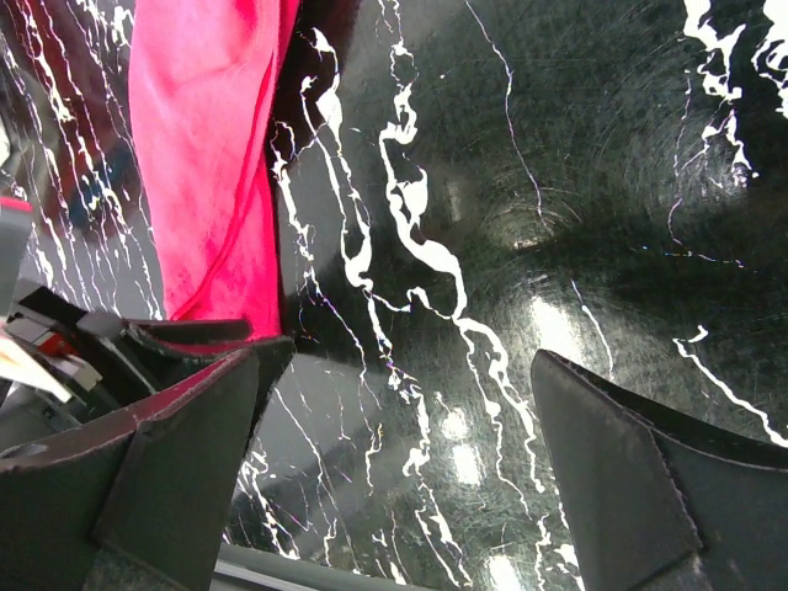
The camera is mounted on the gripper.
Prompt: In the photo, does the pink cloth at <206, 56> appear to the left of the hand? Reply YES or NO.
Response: YES.

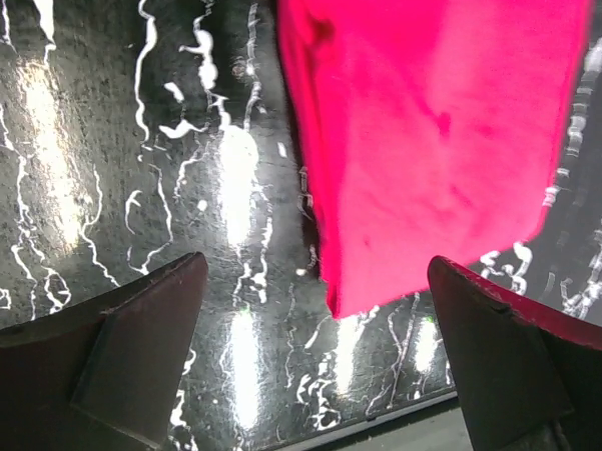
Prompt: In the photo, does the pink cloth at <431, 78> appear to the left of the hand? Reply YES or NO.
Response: NO.

